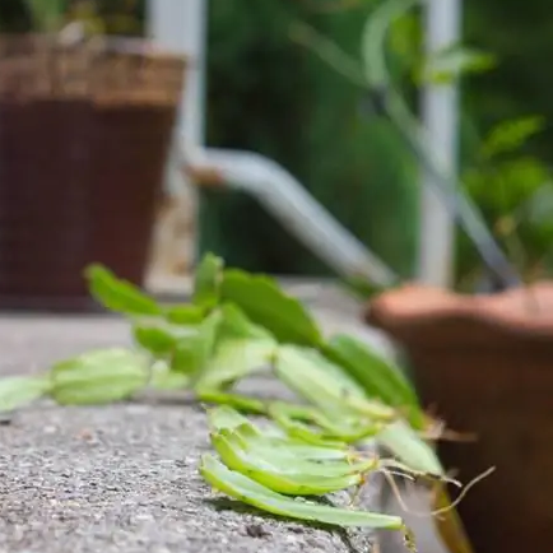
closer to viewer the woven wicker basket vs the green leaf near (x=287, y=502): green leaf
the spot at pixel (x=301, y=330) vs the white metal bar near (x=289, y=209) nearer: spot at pixel (x=301, y=330)
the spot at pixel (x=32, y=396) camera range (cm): 57.5
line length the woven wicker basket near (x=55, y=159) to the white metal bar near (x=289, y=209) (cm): 19.0
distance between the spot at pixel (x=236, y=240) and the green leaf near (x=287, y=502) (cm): 63.7
